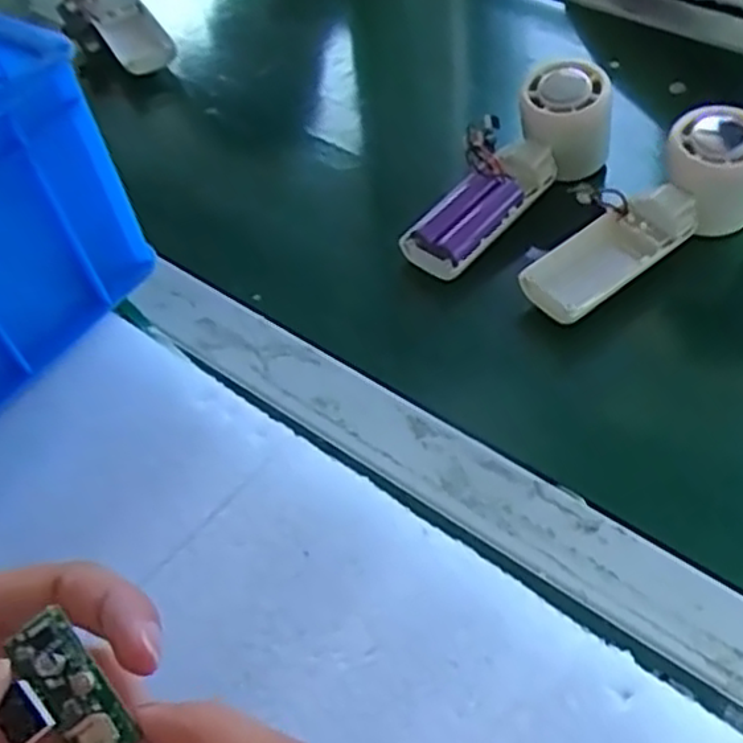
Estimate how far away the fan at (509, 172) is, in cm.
51.1
